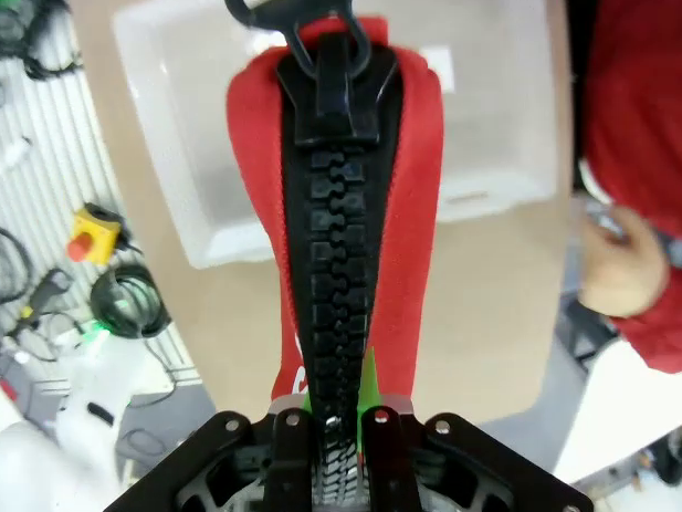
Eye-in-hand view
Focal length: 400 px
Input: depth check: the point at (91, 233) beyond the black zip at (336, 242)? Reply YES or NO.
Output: YES
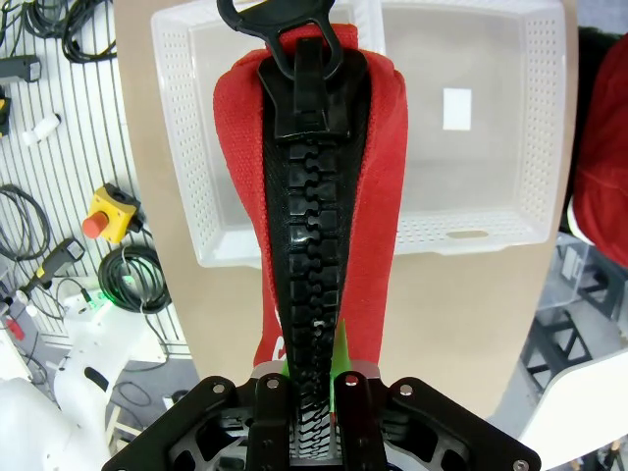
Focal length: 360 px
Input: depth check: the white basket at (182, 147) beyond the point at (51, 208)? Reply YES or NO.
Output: NO
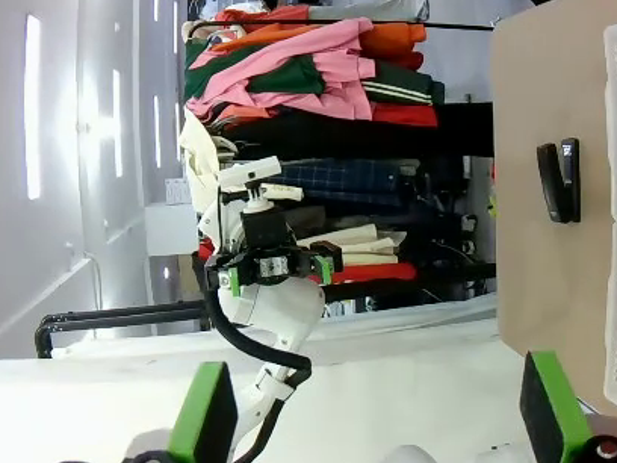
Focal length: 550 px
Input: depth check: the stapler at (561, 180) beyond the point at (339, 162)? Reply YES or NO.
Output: NO
